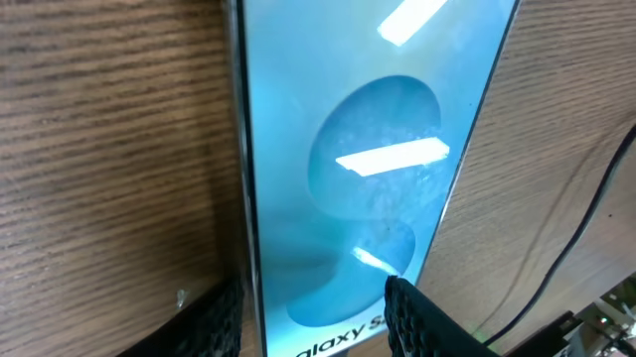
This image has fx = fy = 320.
Q1. In this image, is the phone at (363, 72) less than 0.2 m from the tips of the fingers?
A1. yes

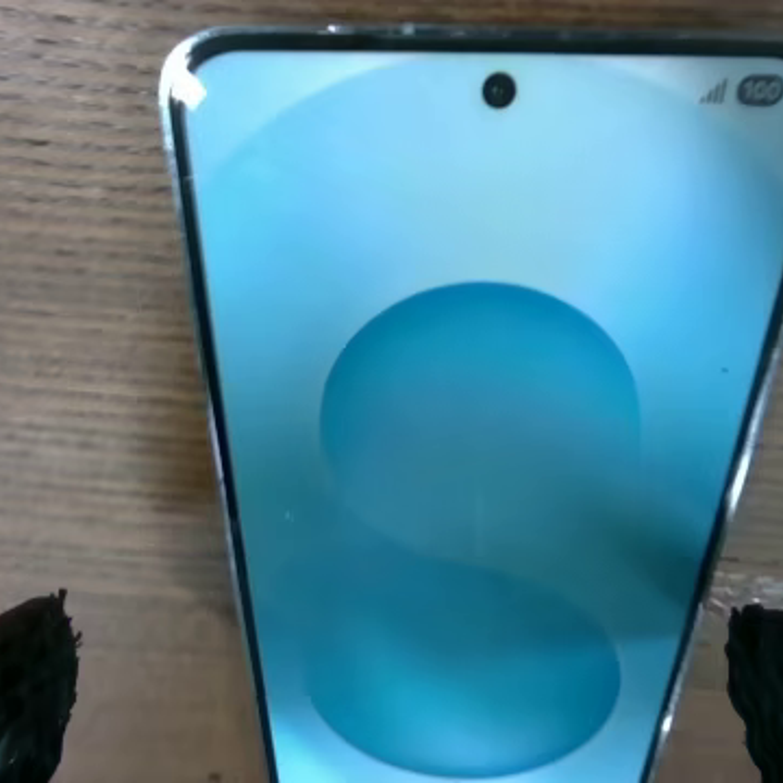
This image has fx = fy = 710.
Q2. In this image, is the phone at (499, 214) less than 0.09 m from the tips of the fingers?
A2. yes

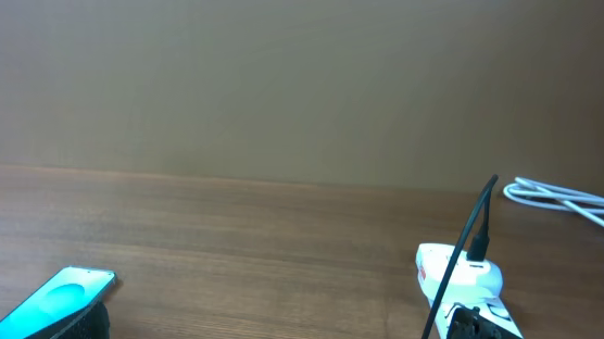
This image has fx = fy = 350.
Q3. In this image, is the phone at (78, 284) less than 0.5 m from the tips of the fingers?
A3. yes

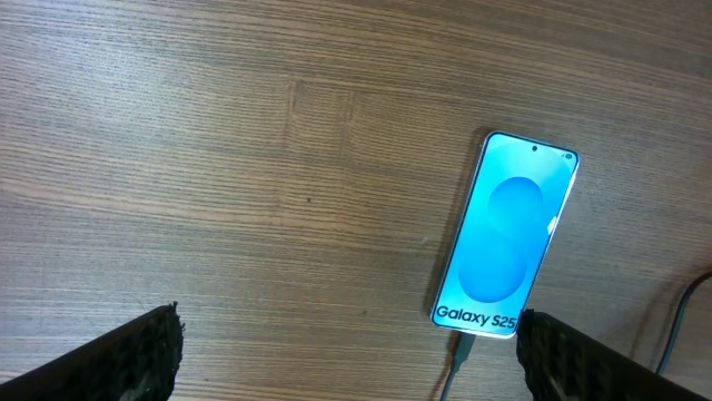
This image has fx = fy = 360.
Q4. In this image, is the phone at (525, 173) less than 0.31 m from the tips of the fingers?
A4. yes

